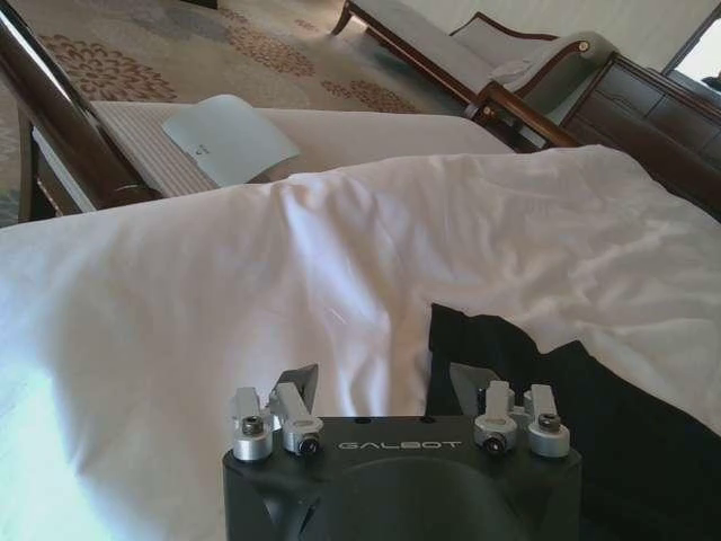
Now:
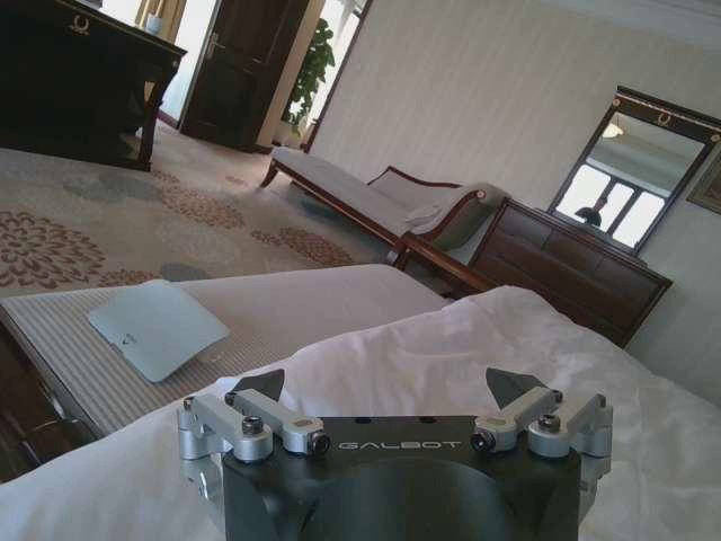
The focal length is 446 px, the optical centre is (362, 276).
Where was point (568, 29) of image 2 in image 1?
out of view
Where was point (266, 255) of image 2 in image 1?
[336, 107]
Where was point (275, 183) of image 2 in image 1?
[348, 30]
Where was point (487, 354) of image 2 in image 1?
[573, 203]
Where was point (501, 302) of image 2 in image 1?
[593, 160]
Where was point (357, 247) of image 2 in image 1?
[432, 107]
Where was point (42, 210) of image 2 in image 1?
[113, 42]
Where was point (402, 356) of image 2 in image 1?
[482, 184]
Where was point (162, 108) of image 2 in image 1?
out of view
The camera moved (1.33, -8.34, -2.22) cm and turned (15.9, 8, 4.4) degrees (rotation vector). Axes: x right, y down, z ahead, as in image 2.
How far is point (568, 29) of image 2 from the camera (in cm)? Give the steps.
Match in image 1: out of view, so can't triangulate
Depth by eye ~ 327.2 cm
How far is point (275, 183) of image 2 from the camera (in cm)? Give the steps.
Match in image 1: (348, 30)
Lens distortion: small
Without the rotation = (348, 30) rotated by (-15.9, -8, -4.4) degrees = (277, 175)
Shift in y = 175 - 183 = -8 px, too small to triangulate
Depth by eye ~ 416.8 cm
